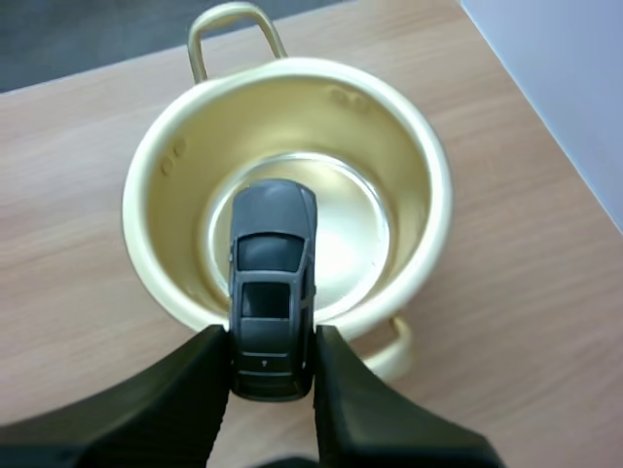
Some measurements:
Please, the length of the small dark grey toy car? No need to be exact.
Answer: 7 cm
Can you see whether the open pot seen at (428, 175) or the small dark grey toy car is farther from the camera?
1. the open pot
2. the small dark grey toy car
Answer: 1
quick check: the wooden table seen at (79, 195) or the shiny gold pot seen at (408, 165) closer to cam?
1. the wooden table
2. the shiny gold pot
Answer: 2
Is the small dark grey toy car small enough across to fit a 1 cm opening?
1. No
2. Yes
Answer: 1
